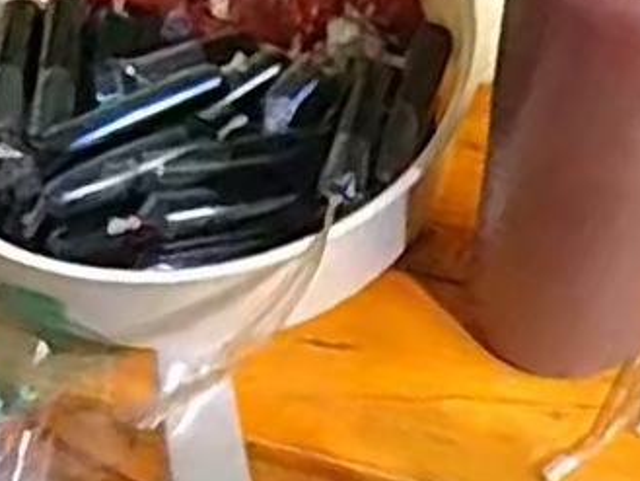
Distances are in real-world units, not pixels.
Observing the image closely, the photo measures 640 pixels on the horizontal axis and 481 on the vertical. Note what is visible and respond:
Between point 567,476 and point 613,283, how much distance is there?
80mm

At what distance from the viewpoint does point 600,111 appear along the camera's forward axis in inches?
14.80

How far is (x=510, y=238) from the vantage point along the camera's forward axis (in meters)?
0.442

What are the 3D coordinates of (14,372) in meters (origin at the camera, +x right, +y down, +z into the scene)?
(-0.118, 0.051, 0.493)

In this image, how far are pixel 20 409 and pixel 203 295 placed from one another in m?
0.084

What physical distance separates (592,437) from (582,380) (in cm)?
2.4

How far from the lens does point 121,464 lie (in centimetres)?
47.2

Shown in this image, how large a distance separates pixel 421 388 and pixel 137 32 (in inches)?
7.30

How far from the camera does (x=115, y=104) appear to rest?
0.484 meters

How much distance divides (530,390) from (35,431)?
7.35 inches

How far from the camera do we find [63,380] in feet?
1.607

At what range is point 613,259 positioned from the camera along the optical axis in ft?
1.391

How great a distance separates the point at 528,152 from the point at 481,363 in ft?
0.385

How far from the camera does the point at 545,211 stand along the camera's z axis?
1.384ft

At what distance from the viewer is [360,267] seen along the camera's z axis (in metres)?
0.505

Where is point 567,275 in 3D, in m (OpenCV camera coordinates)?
(0.083, 0.012, 0.437)

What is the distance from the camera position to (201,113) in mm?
487

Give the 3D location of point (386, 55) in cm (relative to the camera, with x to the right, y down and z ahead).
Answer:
(2.6, -7.4, 51.8)
